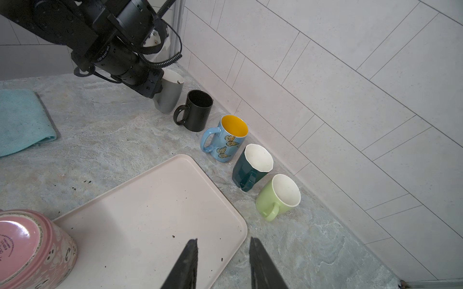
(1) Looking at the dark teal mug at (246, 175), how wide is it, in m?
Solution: 0.075 m
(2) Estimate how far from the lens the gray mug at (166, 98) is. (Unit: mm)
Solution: 474 mm
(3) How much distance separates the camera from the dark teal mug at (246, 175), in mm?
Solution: 416 mm
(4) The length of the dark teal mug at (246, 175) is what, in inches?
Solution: 4.8 in
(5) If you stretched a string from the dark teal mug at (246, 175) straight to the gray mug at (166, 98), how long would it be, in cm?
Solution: 30.9 cm
